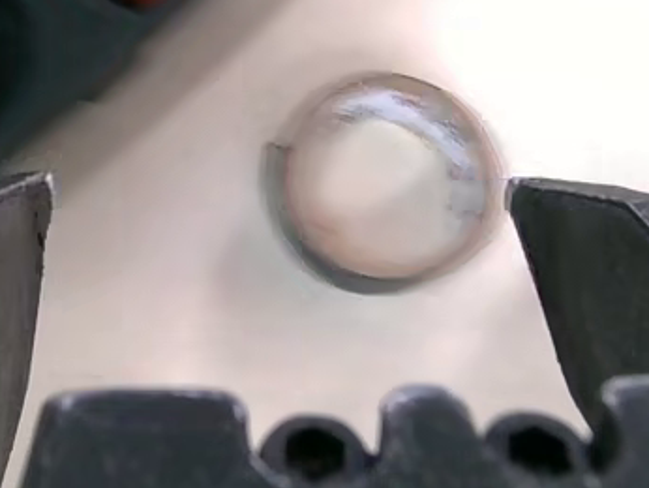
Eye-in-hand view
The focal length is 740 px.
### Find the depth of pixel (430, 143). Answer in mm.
Maybe 161 mm.

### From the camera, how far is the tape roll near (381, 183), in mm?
Somewhere near 158 mm.

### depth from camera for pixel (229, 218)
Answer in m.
That's 0.155 m.

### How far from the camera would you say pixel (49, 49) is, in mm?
Roughly 145 mm.

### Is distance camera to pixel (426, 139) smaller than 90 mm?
No.

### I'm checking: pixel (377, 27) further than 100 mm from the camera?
Yes.

